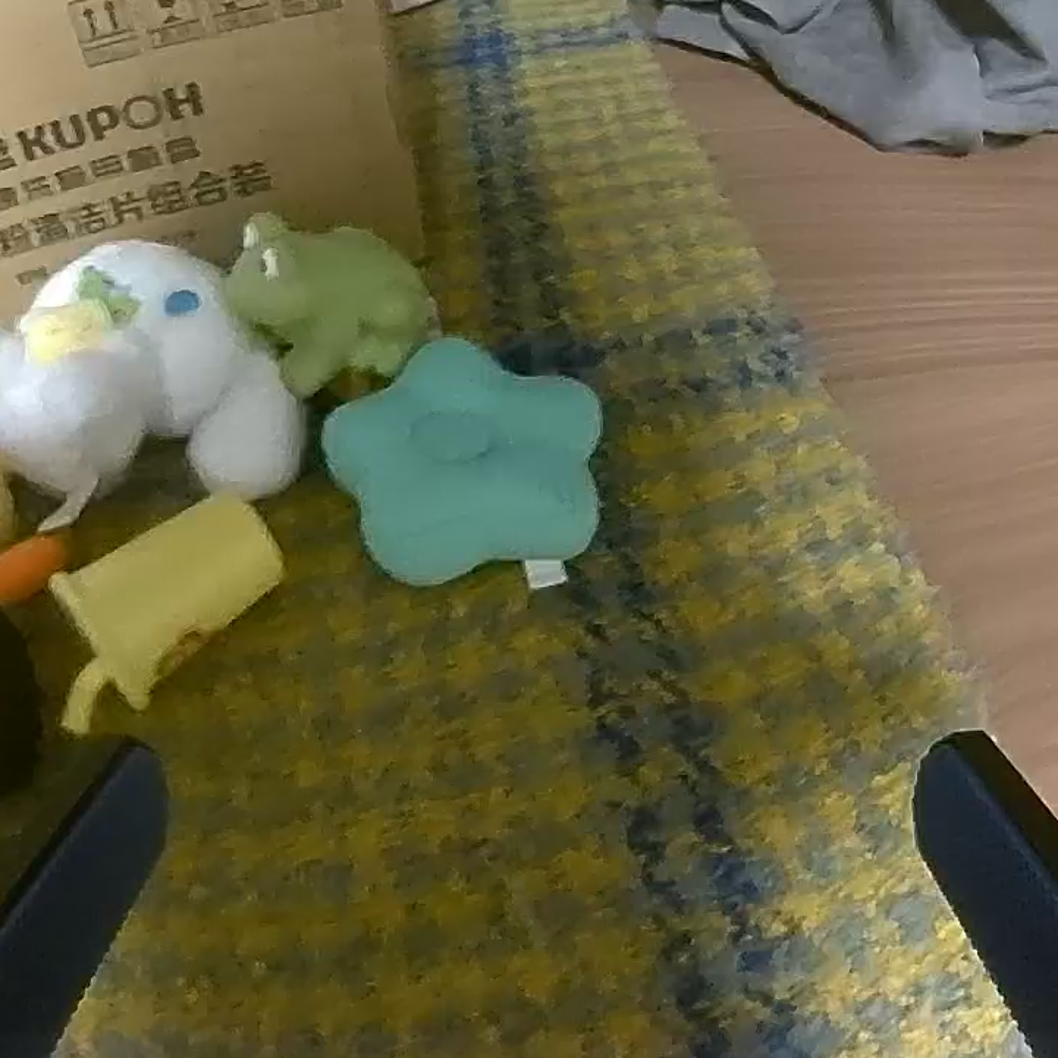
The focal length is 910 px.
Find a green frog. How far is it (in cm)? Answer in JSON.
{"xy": [326, 307], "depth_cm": 25.5}
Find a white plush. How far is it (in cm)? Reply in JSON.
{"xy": [128, 380], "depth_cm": 23.7}
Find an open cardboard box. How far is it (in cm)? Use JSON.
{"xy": [101, 116], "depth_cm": 25.3}
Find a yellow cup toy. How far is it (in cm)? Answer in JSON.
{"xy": [173, 595], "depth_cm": 21.4}
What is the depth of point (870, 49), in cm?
38.9
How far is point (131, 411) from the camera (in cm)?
24.0
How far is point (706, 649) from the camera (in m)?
0.226
